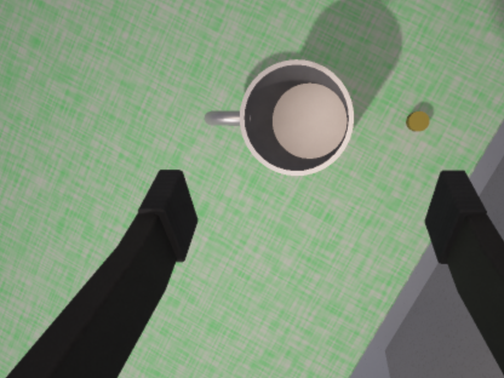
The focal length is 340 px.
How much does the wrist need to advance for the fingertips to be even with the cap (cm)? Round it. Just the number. 15
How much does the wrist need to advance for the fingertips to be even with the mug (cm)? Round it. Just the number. 17
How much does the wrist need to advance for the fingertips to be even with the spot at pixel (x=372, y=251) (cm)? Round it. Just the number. 10
